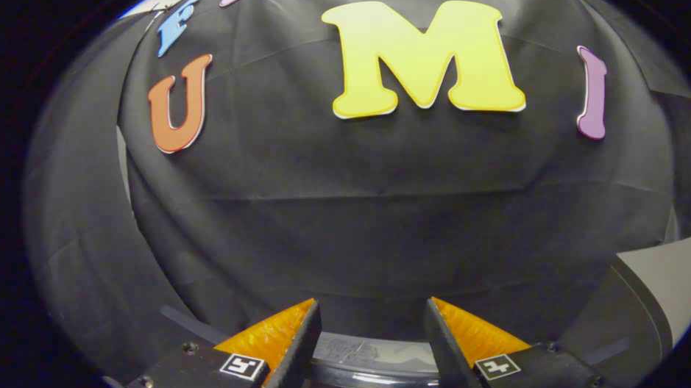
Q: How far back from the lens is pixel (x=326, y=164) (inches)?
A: 19in
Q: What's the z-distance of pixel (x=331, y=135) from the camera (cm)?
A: 45cm
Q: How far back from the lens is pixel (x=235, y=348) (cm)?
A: 8cm
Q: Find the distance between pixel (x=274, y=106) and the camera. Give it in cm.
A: 46cm
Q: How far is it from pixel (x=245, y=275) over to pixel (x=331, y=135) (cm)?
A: 53cm
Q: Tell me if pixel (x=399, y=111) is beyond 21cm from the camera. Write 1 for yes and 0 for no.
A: 1
